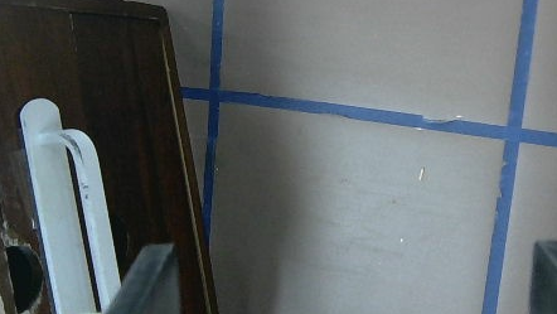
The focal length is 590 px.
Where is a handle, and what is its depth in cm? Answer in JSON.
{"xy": [45, 139], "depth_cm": 34.2}
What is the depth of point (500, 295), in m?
0.419
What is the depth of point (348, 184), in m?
0.451
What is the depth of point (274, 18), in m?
0.458
